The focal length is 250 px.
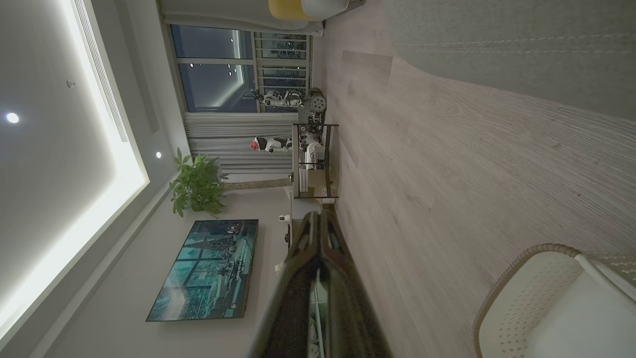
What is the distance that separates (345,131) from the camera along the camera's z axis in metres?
2.20

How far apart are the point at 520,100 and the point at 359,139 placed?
1.22 meters

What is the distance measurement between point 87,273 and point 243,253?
1582 millimetres

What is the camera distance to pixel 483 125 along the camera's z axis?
2.051 ft

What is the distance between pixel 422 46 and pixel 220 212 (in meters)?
3.03

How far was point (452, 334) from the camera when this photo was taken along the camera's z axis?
0.78 m

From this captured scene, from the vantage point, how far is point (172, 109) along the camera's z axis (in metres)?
3.66

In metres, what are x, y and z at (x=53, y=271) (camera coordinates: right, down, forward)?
(-2.440, 0.846, 2.204)

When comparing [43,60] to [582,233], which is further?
[43,60]

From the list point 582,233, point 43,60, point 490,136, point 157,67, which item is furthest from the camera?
point 157,67

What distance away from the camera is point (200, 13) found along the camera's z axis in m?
3.04

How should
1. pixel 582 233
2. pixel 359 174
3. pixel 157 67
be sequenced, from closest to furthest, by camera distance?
pixel 582 233
pixel 359 174
pixel 157 67

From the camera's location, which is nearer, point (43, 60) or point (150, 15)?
point (43, 60)

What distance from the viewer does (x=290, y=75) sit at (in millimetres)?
3658

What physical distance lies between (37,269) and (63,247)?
0.28m

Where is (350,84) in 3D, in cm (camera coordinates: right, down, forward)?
(25.7, -74.2, 193.3)

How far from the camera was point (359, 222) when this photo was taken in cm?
184.1

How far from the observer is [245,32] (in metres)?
3.39

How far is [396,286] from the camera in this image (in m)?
1.21

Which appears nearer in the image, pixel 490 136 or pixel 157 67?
pixel 490 136

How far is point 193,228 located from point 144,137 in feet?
5.63

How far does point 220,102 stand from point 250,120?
0.61 meters

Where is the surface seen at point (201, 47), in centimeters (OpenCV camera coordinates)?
(-163.5, -185.7, 346.6)
